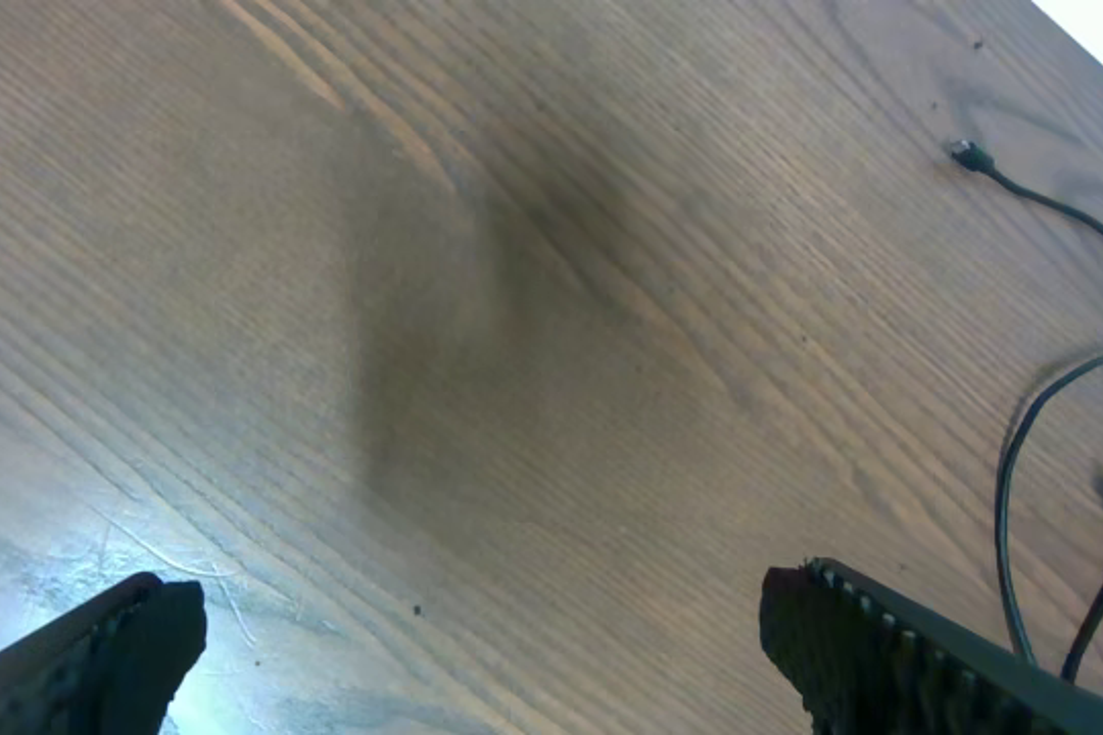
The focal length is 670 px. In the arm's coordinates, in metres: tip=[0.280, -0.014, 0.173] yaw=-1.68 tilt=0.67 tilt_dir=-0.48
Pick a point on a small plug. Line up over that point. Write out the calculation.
Small plug: pixel (969, 154)
Going straight down, the gripper lands at: (353, 522)
Offset right in the picture: about 0.340 m
Offset up in the picture: about 0.203 m
Picture right, in the arm's axes = (cos(yaw), sin(yaw)) = (cos(-1.68), sin(-1.68)) = (-0.109, -0.994)
Picture up, in the arm's axes = (-sin(yaw), cos(yaw)) = (0.994, -0.109)
Move = offset right * picture right + offset up * picture up = 0.340 * (-0.109, -0.994) + 0.203 * (0.994, -0.109) = (0.165, -0.360) m
Target = tip + move = (0.280, -0.014) + (0.165, -0.360) = (0.445, -0.374) m
Distance to move = sqrt(0.165^2 + (-0.360)^2) = 0.396 m
Already lined up (within 0.02 m)? 0.396 >= 0.02, so no
